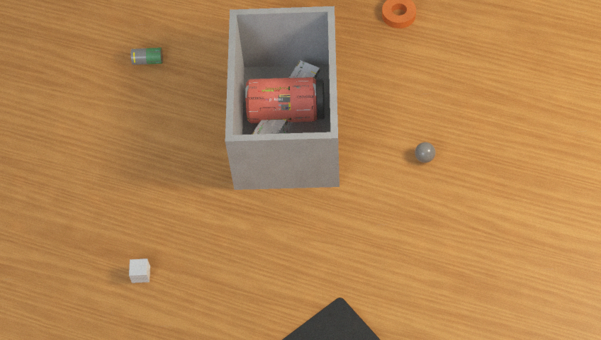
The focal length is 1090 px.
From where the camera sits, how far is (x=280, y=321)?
1931mm

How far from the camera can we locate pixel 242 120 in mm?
2154

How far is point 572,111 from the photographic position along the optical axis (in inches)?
84.05

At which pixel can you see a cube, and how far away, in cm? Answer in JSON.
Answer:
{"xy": [139, 270], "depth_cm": 196.0}

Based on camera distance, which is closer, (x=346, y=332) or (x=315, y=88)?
(x=346, y=332)

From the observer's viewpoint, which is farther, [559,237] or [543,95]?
[543,95]

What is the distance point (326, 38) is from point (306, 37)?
39 mm

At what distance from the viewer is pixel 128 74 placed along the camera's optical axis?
2.230m

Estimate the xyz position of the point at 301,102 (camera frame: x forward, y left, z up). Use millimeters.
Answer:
(2079, -2, 129)

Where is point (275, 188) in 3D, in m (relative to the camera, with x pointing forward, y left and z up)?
(2.071, 0.048, -0.034)

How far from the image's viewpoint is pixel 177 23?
229.4cm

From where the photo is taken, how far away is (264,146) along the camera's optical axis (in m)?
1.948

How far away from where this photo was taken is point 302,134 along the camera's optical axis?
6.336 feet

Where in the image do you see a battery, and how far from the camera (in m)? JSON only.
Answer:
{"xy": [147, 56], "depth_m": 2.215}

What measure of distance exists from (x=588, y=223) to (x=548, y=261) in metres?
0.113

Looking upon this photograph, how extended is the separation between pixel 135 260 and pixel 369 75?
609 mm

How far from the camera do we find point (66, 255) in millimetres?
2019

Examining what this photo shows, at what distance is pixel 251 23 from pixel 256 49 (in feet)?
0.278
